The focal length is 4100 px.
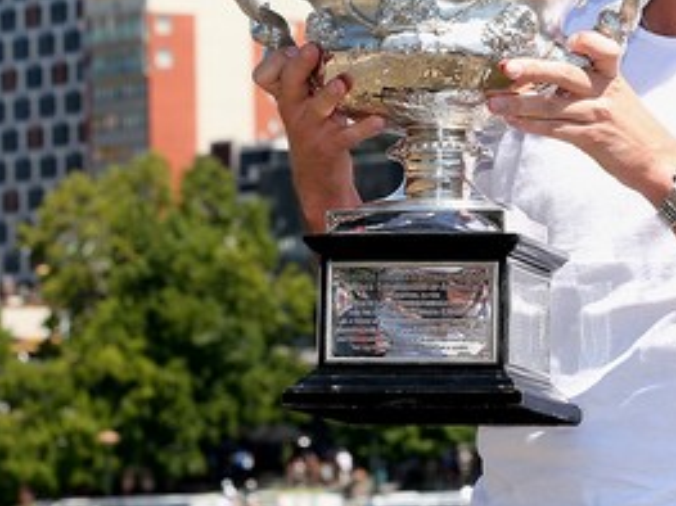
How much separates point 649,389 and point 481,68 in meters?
0.50

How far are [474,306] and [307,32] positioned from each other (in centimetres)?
51

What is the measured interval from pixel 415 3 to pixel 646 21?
1.45 ft

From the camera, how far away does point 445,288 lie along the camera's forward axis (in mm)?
5537

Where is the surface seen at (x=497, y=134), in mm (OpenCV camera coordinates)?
(227, -168, 5835)

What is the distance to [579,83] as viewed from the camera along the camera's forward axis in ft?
17.5

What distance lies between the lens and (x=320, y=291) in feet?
18.2

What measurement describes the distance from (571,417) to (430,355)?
22 centimetres

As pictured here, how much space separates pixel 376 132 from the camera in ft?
19.0

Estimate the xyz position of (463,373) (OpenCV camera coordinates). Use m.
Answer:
(0.17, 0.16, 5.45)

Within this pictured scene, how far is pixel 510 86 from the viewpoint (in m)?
5.43

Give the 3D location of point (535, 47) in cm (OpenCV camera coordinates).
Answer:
(26, -27, 548)

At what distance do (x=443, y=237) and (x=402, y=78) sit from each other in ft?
0.75

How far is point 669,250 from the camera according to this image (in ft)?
18.4

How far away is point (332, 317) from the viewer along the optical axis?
563cm

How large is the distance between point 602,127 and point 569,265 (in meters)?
0.37

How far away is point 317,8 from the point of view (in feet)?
18.6

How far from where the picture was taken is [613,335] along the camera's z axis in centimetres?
561
